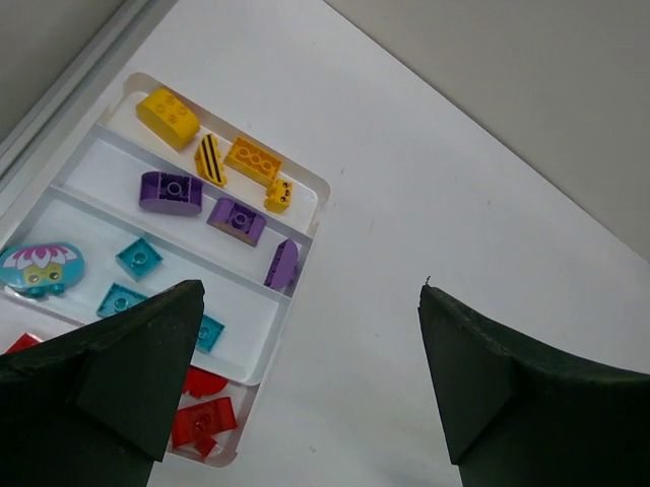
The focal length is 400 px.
sideways move to the white tray at <79, 203>: 23.4 centimeters left
gripper advance to level with the white tray at <79, 203>: 19.3 centimeters
